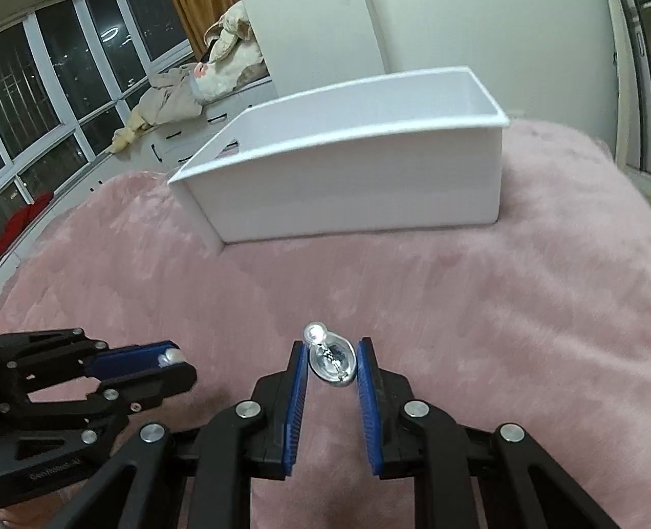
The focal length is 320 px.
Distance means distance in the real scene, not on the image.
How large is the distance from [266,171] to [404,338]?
167mm

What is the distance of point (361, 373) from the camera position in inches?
4.12

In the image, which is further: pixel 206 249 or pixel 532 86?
pixel 532 86

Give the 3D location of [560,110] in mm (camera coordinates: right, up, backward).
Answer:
(843, 563, -798)

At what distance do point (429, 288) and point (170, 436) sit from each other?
18.3 cm

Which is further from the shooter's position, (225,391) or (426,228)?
(426,228)

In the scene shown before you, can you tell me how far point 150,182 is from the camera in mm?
667

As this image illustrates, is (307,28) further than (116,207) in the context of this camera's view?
Yes

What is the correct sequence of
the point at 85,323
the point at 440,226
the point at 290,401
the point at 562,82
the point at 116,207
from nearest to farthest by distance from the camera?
the point at 290,401 → the point at 440,226 → the point at 85,323 → the point at 116,207 → the point at 562,82

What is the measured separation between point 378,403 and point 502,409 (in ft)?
0.308

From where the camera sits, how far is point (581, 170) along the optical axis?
224 mm

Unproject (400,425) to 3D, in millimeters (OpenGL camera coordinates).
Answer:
(20, -44, -75)

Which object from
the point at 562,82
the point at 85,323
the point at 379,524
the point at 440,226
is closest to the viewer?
the point at 379,524

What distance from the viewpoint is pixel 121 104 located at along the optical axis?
217.8 centimetres

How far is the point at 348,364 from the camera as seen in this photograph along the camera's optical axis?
0.120 m

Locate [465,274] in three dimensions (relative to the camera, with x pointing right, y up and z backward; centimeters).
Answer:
(9.8, -0.7, -20.4)

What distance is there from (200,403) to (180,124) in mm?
1750

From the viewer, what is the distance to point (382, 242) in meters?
0.256

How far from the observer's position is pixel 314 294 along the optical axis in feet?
0.774

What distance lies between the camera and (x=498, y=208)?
225 millimetres

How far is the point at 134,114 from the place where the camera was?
1.533m

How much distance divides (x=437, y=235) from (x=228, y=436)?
221 millimetres

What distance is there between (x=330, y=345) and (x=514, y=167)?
10.54 inches
